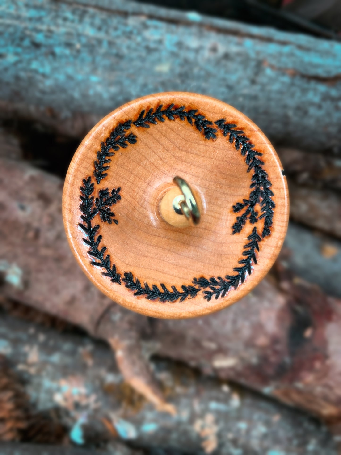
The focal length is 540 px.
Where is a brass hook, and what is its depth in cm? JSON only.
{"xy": [186, 202], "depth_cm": 13.5}
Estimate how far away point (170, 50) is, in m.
0.19
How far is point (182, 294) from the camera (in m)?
0.14
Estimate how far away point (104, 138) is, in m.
0.14
